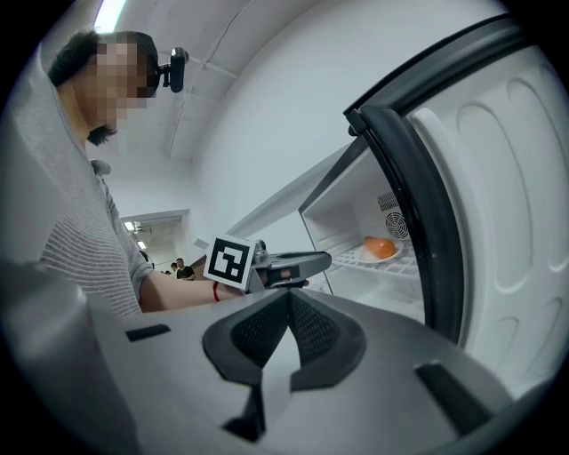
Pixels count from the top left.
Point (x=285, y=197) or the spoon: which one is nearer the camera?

Spoon not visible

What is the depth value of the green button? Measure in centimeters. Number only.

No green button in this image

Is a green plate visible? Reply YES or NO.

NO

Tell me if the plate is beyond 20 cm from the camera. Reply YES or NO.

YES

